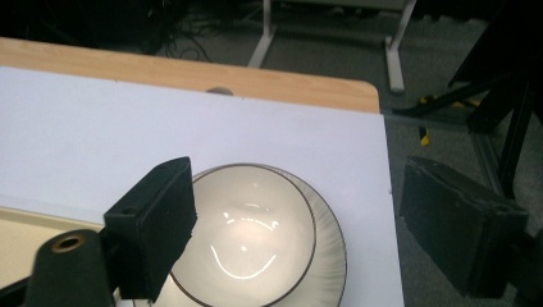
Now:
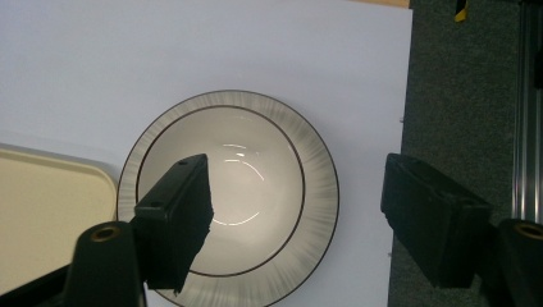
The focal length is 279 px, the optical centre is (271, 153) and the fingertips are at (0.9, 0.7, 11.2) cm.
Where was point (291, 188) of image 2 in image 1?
[301, 239]
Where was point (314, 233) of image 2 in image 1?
[324, 290]
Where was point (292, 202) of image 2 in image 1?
[303, 251]
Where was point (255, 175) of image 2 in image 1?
[267, 233]
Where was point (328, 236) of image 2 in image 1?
[339, 290]
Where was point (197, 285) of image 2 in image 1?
out of view
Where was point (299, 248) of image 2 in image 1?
[309, 305]
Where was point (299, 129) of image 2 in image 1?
[305, 192]
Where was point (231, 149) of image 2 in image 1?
[245, 208]
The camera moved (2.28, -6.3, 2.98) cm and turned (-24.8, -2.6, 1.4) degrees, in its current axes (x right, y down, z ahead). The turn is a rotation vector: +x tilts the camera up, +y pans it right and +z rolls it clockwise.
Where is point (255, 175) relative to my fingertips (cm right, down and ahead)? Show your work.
In image 1: (267, 233)
Lens distortion: small
Corrected for the turn = (267, 233) rotated by (24.8, 2.6, -1.4) degrees = (280, 110)
Disparity in y = 110 - 175 = -65 px
Pixels from centre = 110 - 153 = -43 px
Depth = (focal length × move down - pixels from centre × move ahead) / disparity = (279 × (-6.3) - (-43) × 2.98) / (-65) = (-1757.7 - (-128.14)) / (-65) = -1629.56 / (-65) = 25.1 cm
Right of the camera = (x - centre x) × depth / focal length = (255 - 271) × 25.1 / 279 = -1.4 cm
Down from the camera = (y - centre y) × depth / focal length = (175 - 153) × 25.1 / 279 = 2.0 cm
Offset = (right, down, depth) - fingertips = (-1.4, 2.0, 25.1) - (0.9, 0.7, 11.2) = (-2.3, 1.3, 13.9) cm
Between the fingers? no
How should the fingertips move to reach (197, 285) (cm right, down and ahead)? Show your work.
In image 1: out of view, so can't triangulate
Depth by eye ≈ 22.5 cm
Right of the camera ≈ -5.9 cm
Down from the camera ≈ 10.8 cm
Offset = (right, down, depth) - fingertips = (-5.9, 10.8, 22.5) - (0.9, 0.7, 11.2) = (-6.8, 10.1, 11.3) cm
Between the fingers? no
